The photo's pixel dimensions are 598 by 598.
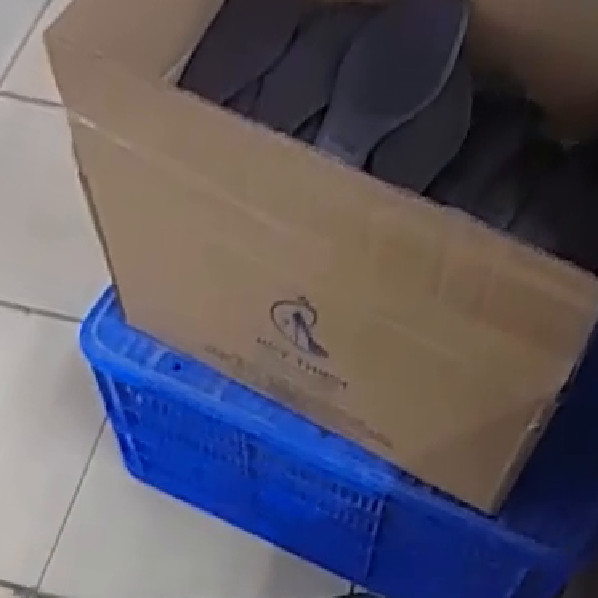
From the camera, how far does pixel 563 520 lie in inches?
35.14

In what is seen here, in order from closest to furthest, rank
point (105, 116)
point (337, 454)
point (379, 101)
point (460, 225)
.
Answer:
point (460, 225), point (105, 116), point (379, 101), point (337, 454)

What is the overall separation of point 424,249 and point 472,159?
20.0cm

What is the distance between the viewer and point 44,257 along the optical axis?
1.411 m

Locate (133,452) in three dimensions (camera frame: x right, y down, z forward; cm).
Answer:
(-20.8, 19.4, 115.1)

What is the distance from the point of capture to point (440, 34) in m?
0.801

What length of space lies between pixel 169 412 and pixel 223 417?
0.086m

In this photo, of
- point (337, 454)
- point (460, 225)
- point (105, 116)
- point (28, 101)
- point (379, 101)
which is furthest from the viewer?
point (28, 101)

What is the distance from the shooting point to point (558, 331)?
64.2cm

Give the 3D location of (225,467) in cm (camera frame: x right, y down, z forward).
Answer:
(-8.7, 19.7, 106.5)

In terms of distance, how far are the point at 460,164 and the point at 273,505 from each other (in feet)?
1.589

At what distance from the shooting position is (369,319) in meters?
0.734

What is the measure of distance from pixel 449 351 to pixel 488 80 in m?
0.238

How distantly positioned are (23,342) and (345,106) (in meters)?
0.721

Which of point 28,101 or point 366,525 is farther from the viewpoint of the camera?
point 28,101

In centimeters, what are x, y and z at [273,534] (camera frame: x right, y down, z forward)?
(-3.3, 30.0, 114.4)

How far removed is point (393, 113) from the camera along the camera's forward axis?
81.7 centimetres

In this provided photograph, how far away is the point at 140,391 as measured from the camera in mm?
1017

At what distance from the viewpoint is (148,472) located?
117.1 centimetres

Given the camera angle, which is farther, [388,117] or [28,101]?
[28,101]

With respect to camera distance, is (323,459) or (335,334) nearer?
(335,334)

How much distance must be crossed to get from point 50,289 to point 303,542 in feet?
1.792

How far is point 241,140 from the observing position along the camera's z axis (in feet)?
2.177
